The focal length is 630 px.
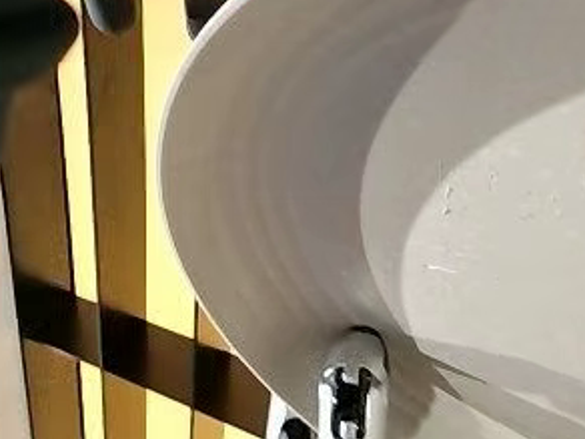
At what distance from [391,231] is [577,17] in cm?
5.7

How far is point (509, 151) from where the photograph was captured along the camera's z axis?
111 mm

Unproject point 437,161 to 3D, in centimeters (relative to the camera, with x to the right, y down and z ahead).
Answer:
(2.6, -1.1, 12.1)

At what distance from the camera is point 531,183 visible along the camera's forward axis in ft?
0.37

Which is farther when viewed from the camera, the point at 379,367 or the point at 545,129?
the point at 379,367

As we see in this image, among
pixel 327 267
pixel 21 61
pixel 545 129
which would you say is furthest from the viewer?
pixel 327 267

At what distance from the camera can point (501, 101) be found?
0.11 metres

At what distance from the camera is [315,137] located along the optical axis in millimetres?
118

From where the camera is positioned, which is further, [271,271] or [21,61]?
[271,271]

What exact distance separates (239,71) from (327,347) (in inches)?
2.87

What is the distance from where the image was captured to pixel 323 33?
9.8cm

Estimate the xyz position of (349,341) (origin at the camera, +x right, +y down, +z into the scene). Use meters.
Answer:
(0.013, 0.028, 0.149)

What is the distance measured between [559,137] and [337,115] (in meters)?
0.04

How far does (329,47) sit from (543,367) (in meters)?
0.08

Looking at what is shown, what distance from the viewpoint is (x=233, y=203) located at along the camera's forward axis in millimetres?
128

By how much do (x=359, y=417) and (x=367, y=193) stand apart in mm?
52

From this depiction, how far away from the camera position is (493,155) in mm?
113

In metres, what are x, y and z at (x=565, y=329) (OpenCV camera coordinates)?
(0.052, 0.021, 0.131)

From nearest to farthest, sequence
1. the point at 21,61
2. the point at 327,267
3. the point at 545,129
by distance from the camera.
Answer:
the point at 21,61 → the point at 545,129 → the point at 327,267

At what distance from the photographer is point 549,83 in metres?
0.10

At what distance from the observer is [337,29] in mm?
97
